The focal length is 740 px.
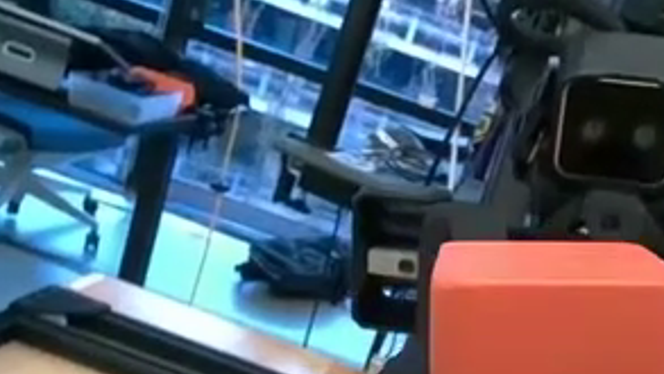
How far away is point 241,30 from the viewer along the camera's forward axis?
3606mm

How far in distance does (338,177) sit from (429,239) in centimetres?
86.7

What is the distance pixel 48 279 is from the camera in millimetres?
2839

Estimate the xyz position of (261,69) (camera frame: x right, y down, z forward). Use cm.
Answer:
(-29.9, -53.4, 357.7)

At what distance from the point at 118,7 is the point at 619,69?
3694 millimetres

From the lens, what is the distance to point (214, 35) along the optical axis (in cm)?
364.3

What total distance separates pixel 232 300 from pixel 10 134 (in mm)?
1003

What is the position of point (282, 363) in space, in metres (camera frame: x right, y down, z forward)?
(-0.048, 0.179, 0.752)

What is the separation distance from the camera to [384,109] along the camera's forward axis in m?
3.398

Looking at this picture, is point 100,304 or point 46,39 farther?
point 46,39

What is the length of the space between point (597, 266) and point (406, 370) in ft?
0.091

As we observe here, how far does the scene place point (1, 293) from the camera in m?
2.661

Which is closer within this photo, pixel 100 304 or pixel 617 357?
pixel 617 357

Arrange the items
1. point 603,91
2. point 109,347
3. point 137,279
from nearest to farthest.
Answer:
point 603,91, point 109,347, point 137,279

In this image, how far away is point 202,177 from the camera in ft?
11.237

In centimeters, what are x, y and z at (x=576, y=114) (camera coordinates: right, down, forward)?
(8.7, -2.6, 25.4)

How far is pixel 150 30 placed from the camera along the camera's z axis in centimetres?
369.0

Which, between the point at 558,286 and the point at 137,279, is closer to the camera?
the point at 558,286

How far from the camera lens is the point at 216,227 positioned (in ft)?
11.305

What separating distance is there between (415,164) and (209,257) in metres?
2.090

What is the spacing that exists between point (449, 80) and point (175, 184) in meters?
1.295

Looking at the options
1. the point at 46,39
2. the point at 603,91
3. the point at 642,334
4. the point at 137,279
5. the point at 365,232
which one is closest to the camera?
the point at 642,334

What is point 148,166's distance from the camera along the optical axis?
7.934 feet
